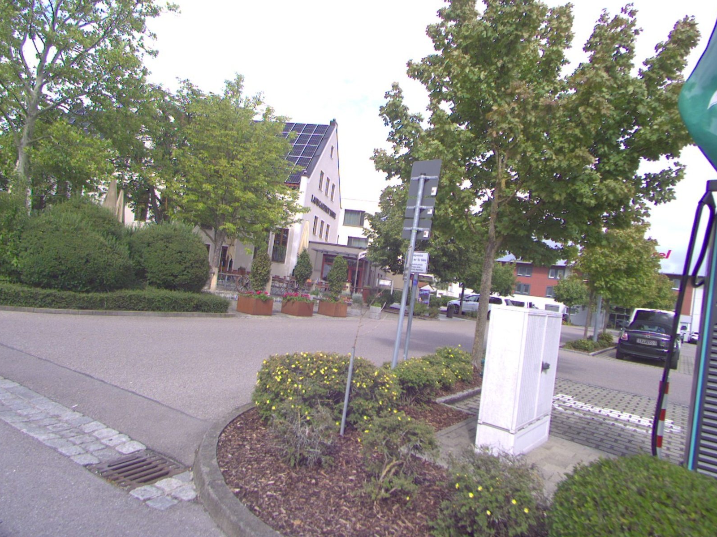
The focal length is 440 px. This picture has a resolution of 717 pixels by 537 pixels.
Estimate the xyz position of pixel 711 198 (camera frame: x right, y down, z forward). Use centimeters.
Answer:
(262, -50, 336)

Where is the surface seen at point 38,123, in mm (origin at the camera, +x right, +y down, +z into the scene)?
(-11618, -5068, 15915)

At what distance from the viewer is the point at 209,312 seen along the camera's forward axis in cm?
1186

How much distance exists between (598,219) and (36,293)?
1088 centimetres

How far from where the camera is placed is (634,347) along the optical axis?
14.8 meters

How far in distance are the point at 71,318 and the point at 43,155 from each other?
31.3 feet

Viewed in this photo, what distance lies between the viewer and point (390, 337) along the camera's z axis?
12.3 metres

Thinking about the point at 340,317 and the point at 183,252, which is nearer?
the point at 183,252

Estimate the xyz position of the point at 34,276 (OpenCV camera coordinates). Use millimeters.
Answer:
(-6557, 162, 8783)

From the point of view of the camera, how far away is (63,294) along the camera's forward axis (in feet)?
29.7

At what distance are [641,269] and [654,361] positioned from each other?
11.5ft

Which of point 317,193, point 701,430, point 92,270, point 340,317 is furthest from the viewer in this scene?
point 317,193

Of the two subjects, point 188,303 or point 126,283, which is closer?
point 126,283

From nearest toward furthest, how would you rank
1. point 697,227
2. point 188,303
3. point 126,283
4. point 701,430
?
point 697,227 < point 701,430 < point 126,283 < point 188,303

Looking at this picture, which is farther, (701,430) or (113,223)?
(113,223)

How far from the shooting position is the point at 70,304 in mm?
9143

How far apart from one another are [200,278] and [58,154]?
28.7ft

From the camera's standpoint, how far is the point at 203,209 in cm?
1776

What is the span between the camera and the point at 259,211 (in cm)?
1839

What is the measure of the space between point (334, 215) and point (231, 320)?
1197 inches

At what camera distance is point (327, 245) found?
3441cm

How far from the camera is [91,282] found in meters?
9.82

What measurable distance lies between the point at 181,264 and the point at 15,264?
3.59 m
